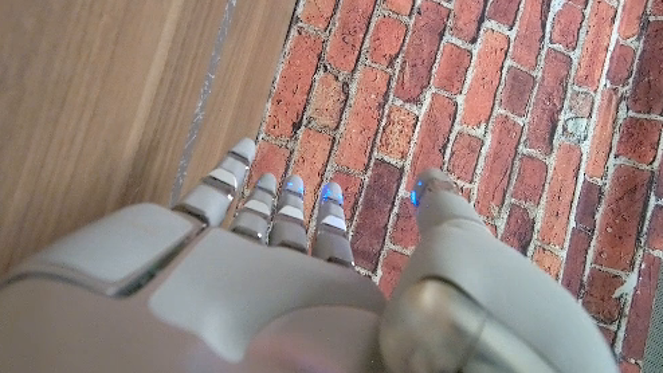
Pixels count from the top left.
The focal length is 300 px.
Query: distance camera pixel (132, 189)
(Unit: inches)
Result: Around 7.6 in.
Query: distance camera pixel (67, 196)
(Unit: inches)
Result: Around 5.5 in.
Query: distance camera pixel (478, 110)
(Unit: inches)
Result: Around 22.3 in.
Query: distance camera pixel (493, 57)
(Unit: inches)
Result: Around 22.5 in.
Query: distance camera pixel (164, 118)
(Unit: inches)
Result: Around 8.1 in.
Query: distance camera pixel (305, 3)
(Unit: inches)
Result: Around 20.9 in.
